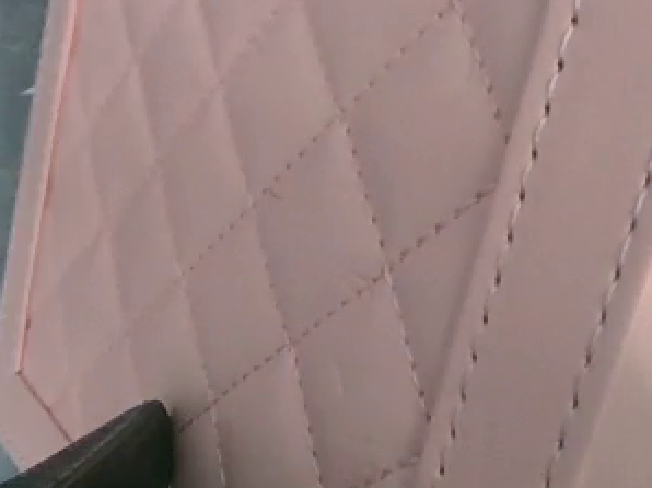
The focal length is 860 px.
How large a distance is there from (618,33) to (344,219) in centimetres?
4.7

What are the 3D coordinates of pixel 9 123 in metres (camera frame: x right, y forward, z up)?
(-0.110, 0.314, 0.042)

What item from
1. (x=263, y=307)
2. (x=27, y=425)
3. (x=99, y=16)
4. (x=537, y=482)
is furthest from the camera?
(x=27, y=425)

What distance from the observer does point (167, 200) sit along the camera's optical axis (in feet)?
0.532

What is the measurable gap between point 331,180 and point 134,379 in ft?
0.226

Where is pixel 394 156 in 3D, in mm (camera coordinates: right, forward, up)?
(9, 114, 11)

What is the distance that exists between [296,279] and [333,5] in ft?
0.131

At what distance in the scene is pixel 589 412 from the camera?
0.282 ft

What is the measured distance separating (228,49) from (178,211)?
0.100 feet

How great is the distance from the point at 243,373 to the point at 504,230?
0.058 meters

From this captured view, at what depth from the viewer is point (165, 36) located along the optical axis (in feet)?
0.546

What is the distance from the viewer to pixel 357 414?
11.6cm

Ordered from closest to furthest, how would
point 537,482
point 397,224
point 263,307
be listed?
1. point 537,482
2. point 397,224
3. point 263,307

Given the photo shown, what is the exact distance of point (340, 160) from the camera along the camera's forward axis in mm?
123

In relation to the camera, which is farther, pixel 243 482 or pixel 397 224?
pixel 243 482

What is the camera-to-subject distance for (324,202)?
12.5 centimetres

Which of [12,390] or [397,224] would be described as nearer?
[397,224]

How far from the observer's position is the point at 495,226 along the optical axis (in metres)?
0.098

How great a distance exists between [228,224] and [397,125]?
42 millimetres

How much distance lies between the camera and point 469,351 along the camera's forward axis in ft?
0.326

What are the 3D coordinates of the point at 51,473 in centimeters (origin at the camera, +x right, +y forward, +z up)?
(-3.4, 10.9, -2.9)

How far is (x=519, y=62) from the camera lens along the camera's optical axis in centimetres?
9.9
